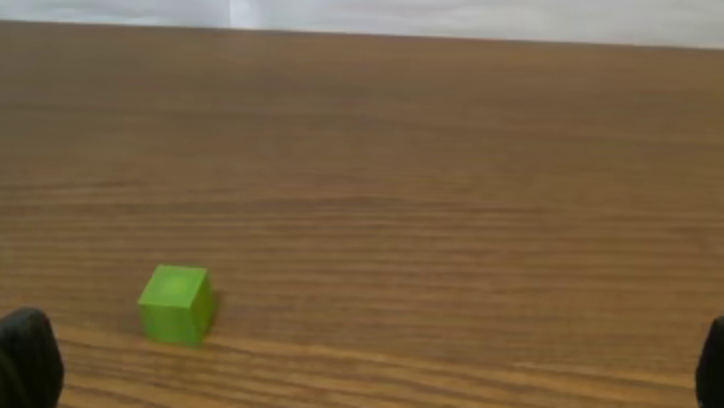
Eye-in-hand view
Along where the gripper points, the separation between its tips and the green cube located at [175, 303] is 16.0 cm.
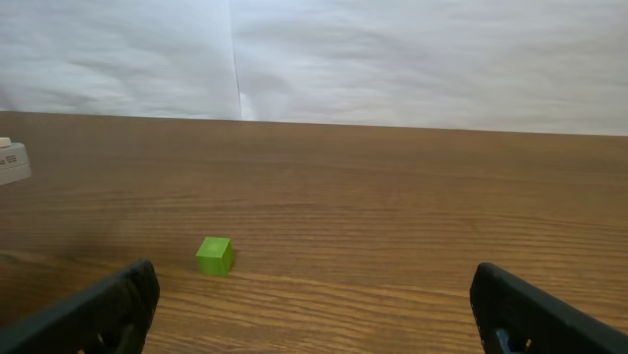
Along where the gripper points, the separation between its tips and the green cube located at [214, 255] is 15.9 cm.
